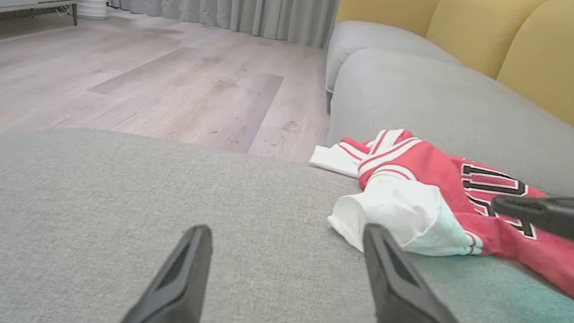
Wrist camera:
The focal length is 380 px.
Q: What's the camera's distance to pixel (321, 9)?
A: The camera is separated from pixel (321, 9) by 3.46 m.
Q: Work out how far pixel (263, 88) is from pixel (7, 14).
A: Between pixel (263, 88) and pixel (7, 14), the distance is 1.81 m.
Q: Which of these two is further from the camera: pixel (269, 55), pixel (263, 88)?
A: In terms of distance to the camera, between pixel (269, 55) and pixel (263, 88) the larger belongs to pixel (269, 55).
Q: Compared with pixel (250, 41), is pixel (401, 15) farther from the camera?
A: no
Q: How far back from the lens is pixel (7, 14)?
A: The scene depth at pixel (7, 14) is 2.49 m.
